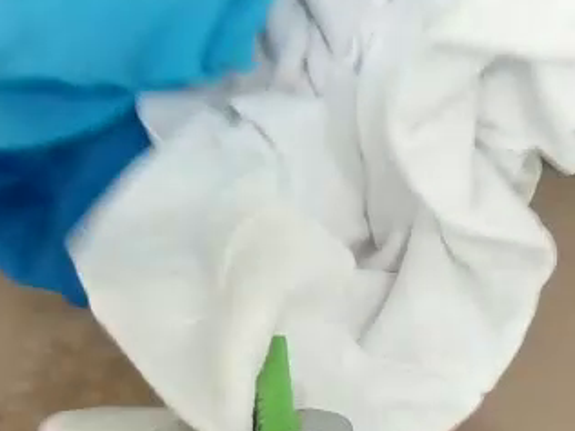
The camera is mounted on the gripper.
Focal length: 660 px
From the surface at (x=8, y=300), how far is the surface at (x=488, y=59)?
25.8 centimetres
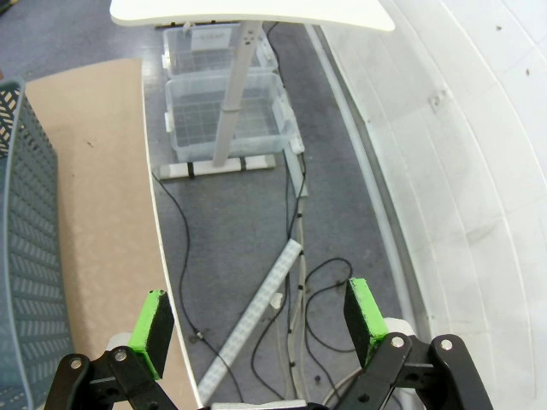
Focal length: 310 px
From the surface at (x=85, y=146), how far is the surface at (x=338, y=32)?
167.9 centimetres
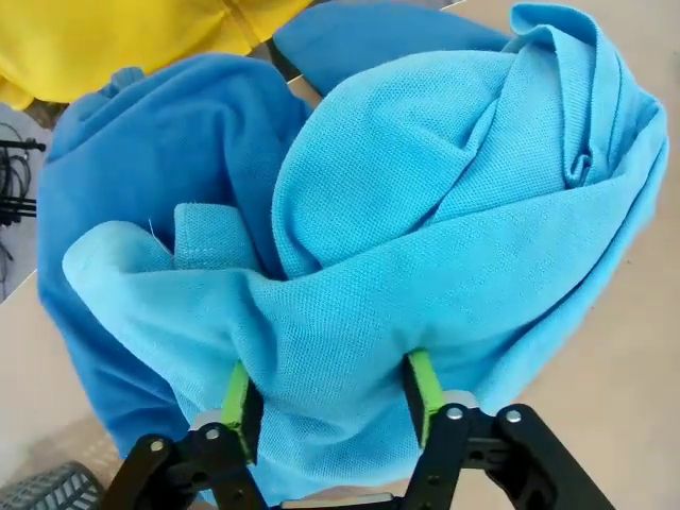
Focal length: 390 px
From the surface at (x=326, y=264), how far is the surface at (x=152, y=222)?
9.9 centimetres
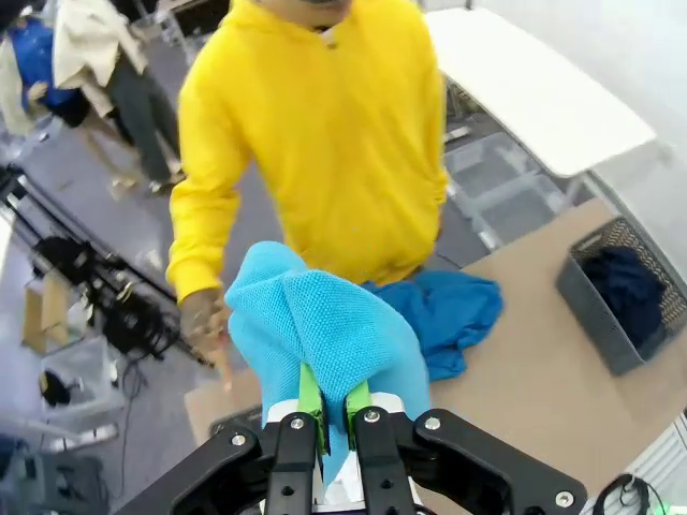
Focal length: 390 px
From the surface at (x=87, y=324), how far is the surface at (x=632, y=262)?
241.6 centimetres
